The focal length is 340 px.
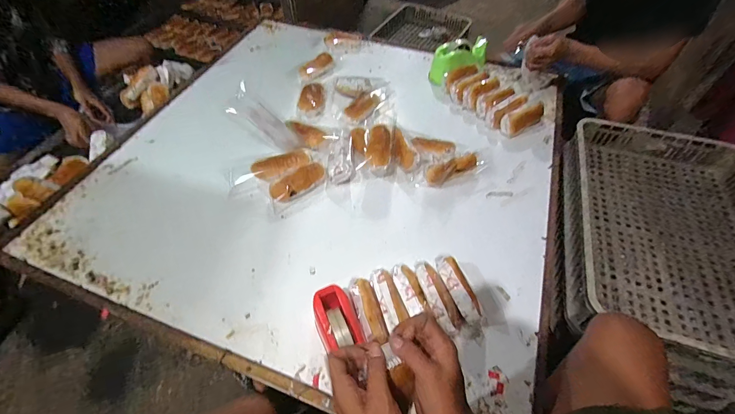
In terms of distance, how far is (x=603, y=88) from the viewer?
109.2cm

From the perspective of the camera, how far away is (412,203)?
860mm

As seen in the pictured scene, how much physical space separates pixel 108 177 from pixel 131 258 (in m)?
0.282

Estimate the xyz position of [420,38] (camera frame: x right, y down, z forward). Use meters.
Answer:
(0.322, -1.022, 2.047)

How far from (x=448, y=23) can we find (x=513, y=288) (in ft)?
5.896

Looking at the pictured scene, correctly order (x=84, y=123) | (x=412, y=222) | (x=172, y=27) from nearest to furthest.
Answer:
(x=412, y=222), (x=84, y=123), (x=172, y=27)

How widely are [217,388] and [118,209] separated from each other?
0.535 meters

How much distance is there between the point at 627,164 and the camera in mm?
982

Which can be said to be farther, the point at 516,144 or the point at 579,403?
the point at 516,144

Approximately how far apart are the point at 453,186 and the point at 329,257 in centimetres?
38.3

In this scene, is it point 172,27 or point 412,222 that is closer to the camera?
point 412,222

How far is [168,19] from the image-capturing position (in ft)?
6.702

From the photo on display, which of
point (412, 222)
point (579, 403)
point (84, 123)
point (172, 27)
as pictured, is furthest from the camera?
point (172, 27)

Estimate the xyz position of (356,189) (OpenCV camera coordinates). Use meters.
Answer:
(-0.029, -0.046, 0.882)

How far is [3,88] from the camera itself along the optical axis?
3.524ft

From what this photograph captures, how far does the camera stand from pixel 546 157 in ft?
3.193

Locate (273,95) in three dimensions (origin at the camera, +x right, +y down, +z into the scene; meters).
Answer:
(-0.302, -0.358, 1.079)

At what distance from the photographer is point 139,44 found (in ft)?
4.648

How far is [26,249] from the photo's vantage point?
30.40 inches

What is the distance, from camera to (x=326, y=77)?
1178mm

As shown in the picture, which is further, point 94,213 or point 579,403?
point 94,213

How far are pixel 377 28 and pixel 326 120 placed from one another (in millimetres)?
1418

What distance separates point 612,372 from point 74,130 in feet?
5.110
